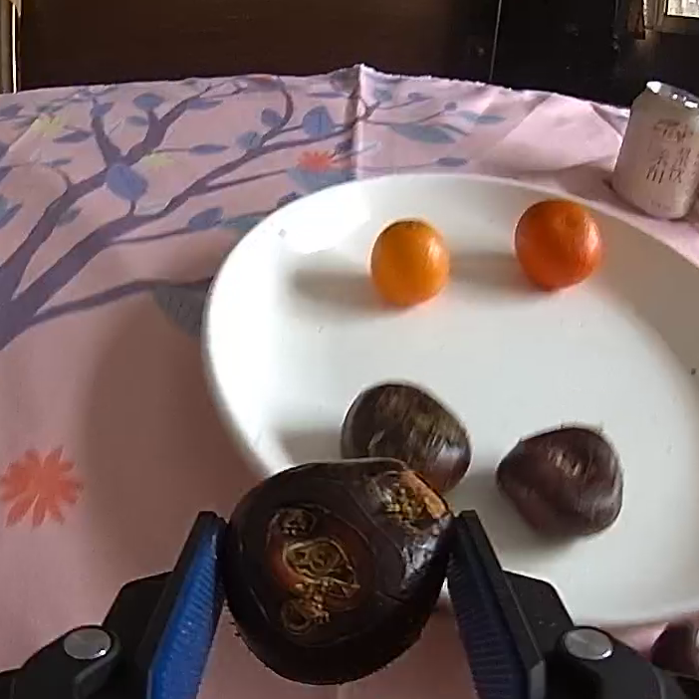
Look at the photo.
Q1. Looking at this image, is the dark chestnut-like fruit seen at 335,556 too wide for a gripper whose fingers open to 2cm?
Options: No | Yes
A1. Yes

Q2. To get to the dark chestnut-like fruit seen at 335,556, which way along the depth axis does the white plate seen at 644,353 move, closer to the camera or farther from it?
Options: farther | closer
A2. closer

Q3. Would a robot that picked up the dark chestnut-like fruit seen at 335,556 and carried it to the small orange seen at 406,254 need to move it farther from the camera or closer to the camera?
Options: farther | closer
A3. farther

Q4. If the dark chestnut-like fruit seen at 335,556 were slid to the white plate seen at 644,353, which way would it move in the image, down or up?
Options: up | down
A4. up

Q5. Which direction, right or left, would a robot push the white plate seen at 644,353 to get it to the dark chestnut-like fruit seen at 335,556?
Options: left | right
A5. left

